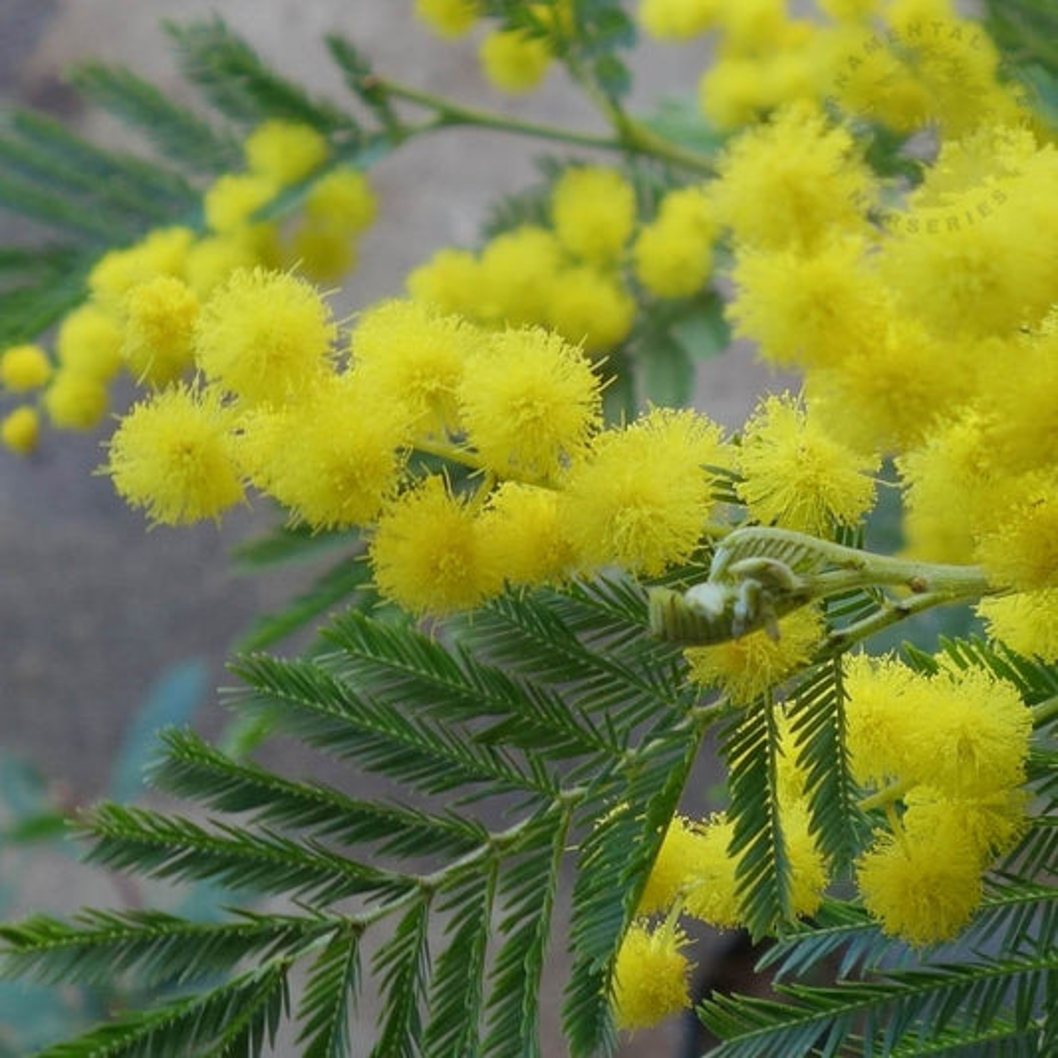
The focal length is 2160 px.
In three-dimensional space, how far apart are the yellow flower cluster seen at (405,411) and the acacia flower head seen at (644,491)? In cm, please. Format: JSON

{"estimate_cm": 1.8}

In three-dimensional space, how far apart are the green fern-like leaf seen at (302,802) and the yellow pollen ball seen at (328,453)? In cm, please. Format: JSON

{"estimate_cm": 3.7}

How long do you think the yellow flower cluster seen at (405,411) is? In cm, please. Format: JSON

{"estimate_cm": 3.9}

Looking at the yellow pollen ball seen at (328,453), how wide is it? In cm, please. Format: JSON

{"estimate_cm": 1.1}

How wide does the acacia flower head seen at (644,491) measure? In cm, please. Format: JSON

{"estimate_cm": 1.2}

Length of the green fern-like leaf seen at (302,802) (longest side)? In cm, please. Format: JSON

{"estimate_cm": 2.6}

